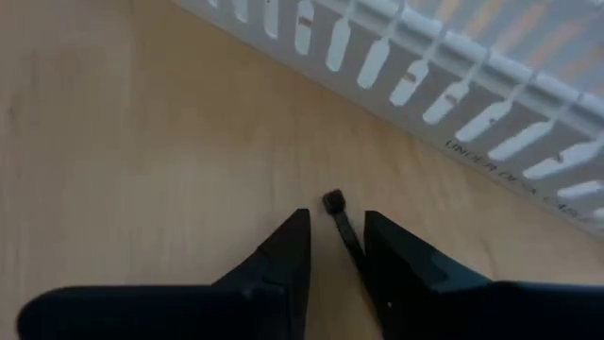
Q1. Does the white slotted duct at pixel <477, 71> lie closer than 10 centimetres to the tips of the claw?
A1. Yes

